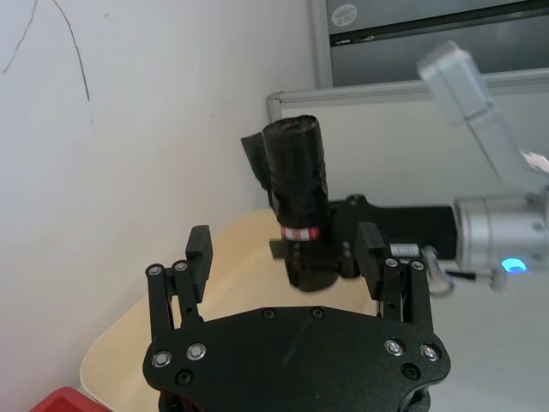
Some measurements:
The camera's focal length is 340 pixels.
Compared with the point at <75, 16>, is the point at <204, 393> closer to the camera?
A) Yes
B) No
A
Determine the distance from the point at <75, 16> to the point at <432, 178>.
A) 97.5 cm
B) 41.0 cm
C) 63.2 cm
C
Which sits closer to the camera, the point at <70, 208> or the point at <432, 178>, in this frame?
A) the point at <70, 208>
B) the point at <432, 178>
A
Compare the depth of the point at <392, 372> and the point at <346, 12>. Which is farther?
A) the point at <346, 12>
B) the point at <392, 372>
A
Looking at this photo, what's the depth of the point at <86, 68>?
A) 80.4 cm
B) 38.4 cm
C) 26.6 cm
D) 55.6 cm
B
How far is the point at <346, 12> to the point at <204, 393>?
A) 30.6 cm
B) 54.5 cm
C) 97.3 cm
C
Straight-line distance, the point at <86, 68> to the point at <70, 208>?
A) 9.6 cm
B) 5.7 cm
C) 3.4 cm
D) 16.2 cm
D
